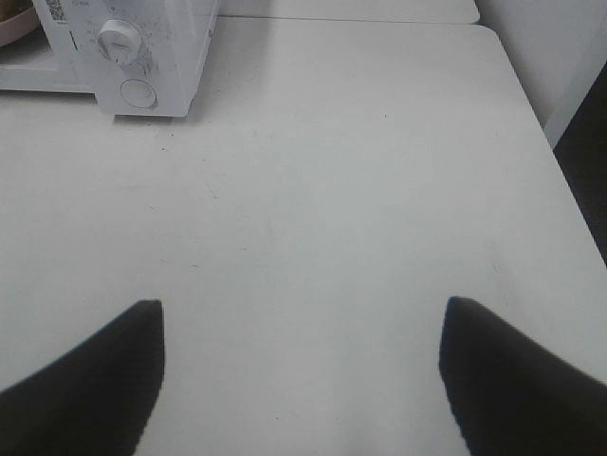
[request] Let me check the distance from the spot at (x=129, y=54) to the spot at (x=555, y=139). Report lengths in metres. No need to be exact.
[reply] Just about 0.49 metres.
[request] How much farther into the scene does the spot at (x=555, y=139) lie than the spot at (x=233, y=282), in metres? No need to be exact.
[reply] The spot at (x=555, y=139) sits 0.19 metres further back.
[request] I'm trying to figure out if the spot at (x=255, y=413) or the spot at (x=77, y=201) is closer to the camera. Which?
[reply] The spot at (x=255, y=413), by the look of it.
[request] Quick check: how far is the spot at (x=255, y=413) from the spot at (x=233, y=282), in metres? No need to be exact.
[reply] About 0.11 metres apart.
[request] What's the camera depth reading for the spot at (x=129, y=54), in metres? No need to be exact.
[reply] Somewhere near 0.44 metres.
